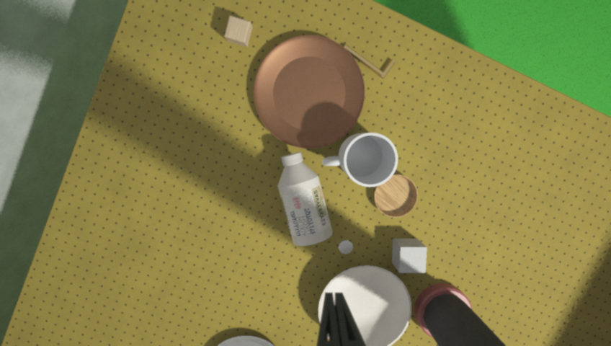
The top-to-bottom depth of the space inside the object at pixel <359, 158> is 7 centimetres.
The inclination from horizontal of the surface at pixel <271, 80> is 18°.
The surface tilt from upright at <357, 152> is 90°.
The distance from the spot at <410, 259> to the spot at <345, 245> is 10 centimetres.
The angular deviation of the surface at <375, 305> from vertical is 90°.
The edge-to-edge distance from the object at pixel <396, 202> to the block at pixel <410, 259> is 4 centimetres.
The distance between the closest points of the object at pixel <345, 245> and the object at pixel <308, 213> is 4 centimetres.
